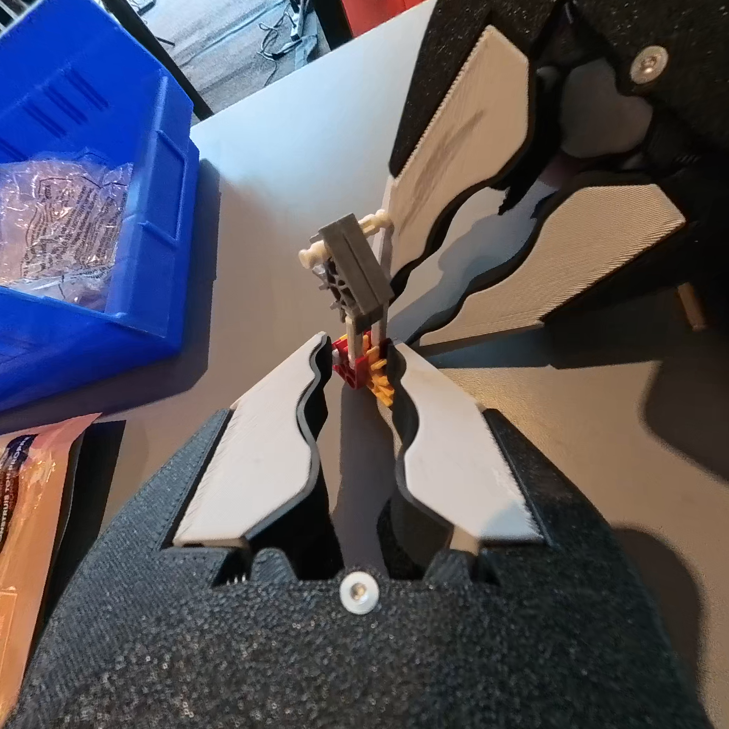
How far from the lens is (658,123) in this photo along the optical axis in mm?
78

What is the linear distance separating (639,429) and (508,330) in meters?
0.058

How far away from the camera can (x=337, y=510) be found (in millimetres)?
148

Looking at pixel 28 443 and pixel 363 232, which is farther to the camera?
pixel 28 443

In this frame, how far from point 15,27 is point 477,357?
1.118 ft

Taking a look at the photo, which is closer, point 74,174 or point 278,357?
point 278,357

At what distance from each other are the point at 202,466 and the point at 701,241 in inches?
5.04

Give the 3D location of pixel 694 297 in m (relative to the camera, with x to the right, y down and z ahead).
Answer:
(0.119, -0.024, 0.123)

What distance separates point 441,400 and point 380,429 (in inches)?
2.43

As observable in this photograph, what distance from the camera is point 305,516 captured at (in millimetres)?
69

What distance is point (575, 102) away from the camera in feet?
0.312

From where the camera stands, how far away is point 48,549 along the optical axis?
6.84 inches

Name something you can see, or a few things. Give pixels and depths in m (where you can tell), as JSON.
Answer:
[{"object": "pale table", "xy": [313, 114], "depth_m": 0.252}, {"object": "crumpled clear plastic bag", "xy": [34, 231]}, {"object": "blue plastic bin", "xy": [48, 329], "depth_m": 0.164}]

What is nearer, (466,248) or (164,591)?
(164,591)

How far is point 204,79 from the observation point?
77.59 inches

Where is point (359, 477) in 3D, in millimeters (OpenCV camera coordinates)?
(-2, 50, 149)

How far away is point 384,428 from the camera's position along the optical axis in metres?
0.153

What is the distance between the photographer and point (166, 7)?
2.561 meters
